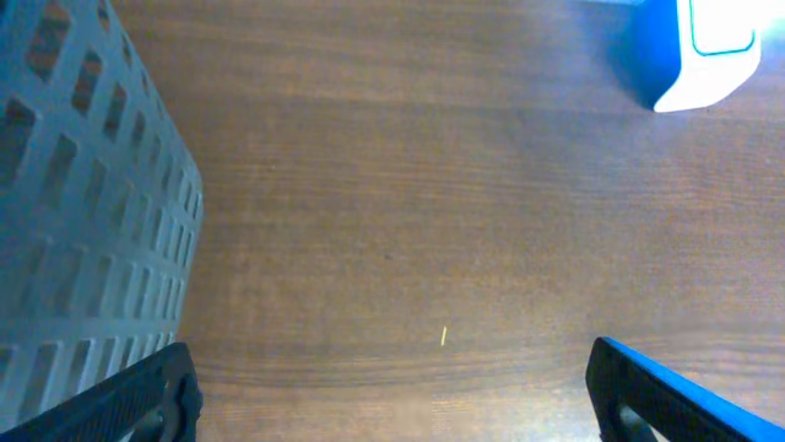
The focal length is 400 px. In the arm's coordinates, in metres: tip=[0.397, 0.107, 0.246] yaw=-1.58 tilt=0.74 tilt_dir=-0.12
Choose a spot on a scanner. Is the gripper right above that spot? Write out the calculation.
Scanner: at (693, 49)
Going straight down, the gripper lands at: (363, 345)
Offset right in the picture ≈ 0.304 m
Offset up in the picture ≈ 0.270 m
Picture right, in the arm's axes = (cos(yaw), sin(yaw)) = (cos(-1.58), sin(-1.58)) = (-0.009, -1.000)
Picture up, in the arm's axes = (-sin(yaw), cos(yaw)) = (1.000, -0.009)
Move = offset right · picture right + offset up · picture up = 0.304 · (-0.009, -1.000) + 0.270 · (1.000, -0.009) = (0.267, -0.306) m
New position = tip + move = (0.397, 0.107) + (0.267, -0.306) = (0.664, -0.199) m
Length of the move = √(0.267² + (-0.306)²) = 0.406 m
Lined up (within 0.02 m)? 0.406 ≥ 0.02, so no
